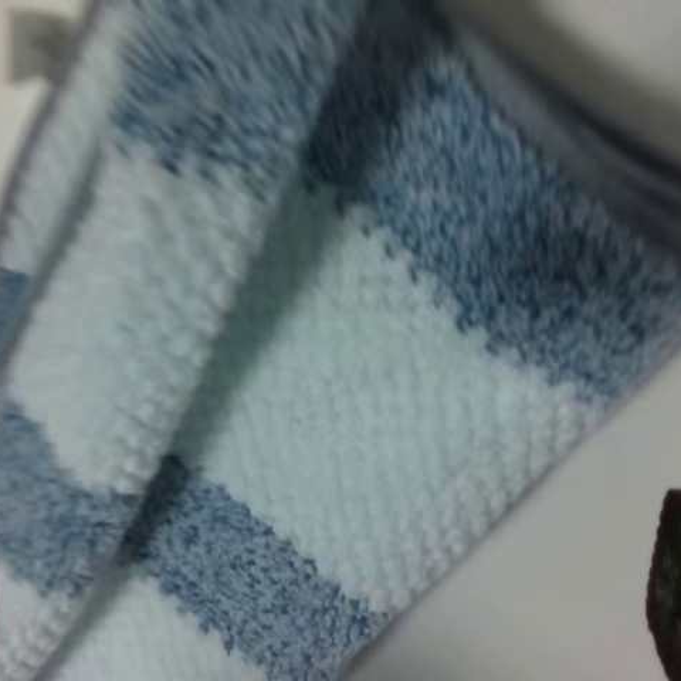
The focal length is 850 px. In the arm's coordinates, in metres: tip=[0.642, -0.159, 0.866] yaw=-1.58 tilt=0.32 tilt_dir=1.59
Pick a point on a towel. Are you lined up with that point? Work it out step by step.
Towel: pixel (325, 275)
Spot straight below the gripper: (430, 322)
Error right in the picture ≈ -0.026 m
Error up in the picture ≈ 0.009 m
Picture right, in the arm's axes = (cos(yaw), sin(yaw)) = (cos(-1.58), sin(-1.58)) = (-0.009, -1.000)
Picture up, in the arm's axes = (-sin(yaw), cos(yaw)) = (1.000, -0.009)
Move = error right · picture right + error up · picture up = -0.026 · (-0.009, -1.000) + 0.009 · (1.000, -0.009) = (0.009, 0.026) m
Goal = tip + move = (0.642, -0.159) + (0.009, 0.026) = (0.651, -0.133) m
Length of the move = √(0.009² + 0.026²) = 0.028 m
Lined up (within 0.02 m)? 0.028 ≥ 0.02, so no
